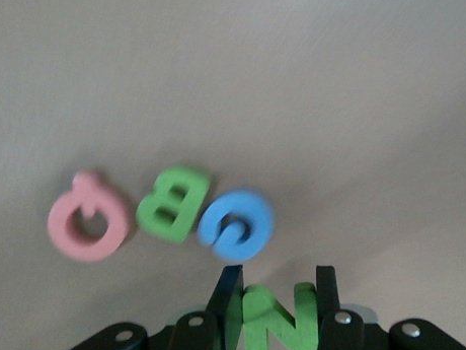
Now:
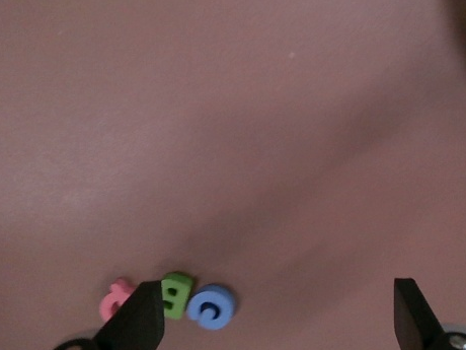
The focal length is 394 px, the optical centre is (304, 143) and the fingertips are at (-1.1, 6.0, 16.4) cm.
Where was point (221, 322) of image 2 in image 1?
[250, 249]
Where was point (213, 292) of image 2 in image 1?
[244, 197]
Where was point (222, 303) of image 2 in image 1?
[256, 216]
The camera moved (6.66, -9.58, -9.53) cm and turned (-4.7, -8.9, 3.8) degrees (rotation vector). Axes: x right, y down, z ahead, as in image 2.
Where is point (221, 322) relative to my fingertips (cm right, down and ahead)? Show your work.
Same point in image 1: (250, 249)
Lens distortion: small
Without the rotation = (250, 249) rotated by (4.7, 8.9, -3.8) degrees = (318, 216)
Shift in y = 216 - 322 = -106 px
Pixels from centre = 216 - 143 = 73 px
Depth = (focal length · move down - pixels from centre · move ahead) / shift = (394 · (-9.58) - 73 · (-9.53)) / (-106) = (-3774.52 - (-695.69)) / (-106) = -3078.83 / (-106) = 29.0 cm
Right of the camera ≈ -6.2 cm
Down from the camera ≈ 13.3 cm
From the fingertips = (right, down, depth) - fingertips = (-6.2, 13.3, 29.0) - (-1.1, 6.0, 16.4) = (-5.1, 7.3, 12.6) cm
Between the fingers? no
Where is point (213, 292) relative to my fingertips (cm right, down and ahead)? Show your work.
Same point in image 1: (244, 197)
Lens distortion: small
Without the rotation = (244, 197) rotated by (4.7, 8.9, -3.8) degrees = (308, 166)
Shift in y = 166 - 292 = -126 px
Pixels from centre = 166 - 143 = 23 px
Depth = (focal length · move down - pixels from centre · move ahead) / shift = (394 · (-9.58) - 23 · (-9.53)) / (-126) = (-3774.52 - (-219.19)) / (-126) = -3555.33 / (-126) = 28.2 cm
Right of the camera = (x - centre x) · depth / focal length = (213 - 304) · 28.2 / 394 = -6.5 cm
Down from the camera = (y - centre y) · depth / focal length = (292 - 143) · 28.2 / 394 = 10.7 cm
From the fingertips = (right, down, depth) - fingertips = (-6.5, 10.7, 28.2) - (-1.1, 6.0, 16.4) = (-5.4, 4.7, 11.8) cm
Between the fingers? no
